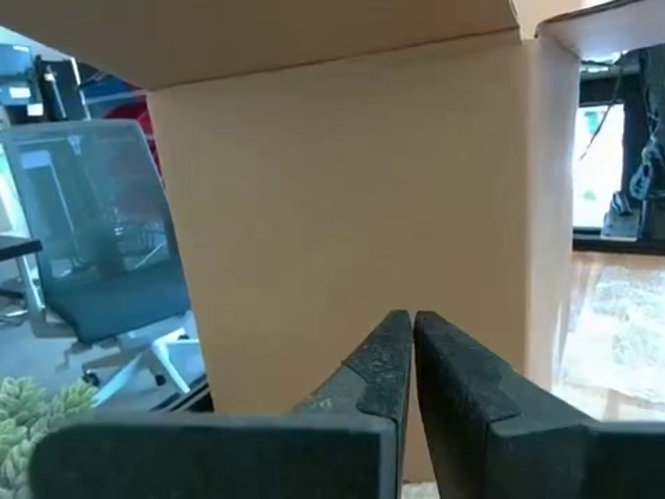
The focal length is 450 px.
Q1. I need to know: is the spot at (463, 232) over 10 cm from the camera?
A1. Yep

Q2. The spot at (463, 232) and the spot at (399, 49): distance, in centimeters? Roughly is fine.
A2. That's roughly 9 cm.

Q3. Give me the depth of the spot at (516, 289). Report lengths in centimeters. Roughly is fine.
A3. Approximately 22 cm.

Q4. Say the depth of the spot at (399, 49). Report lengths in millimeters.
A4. 211 mm or so.

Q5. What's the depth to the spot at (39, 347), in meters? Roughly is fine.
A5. Maybe 1.98 m.

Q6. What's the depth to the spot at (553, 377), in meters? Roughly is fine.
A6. I'd estimate 0.33 m.

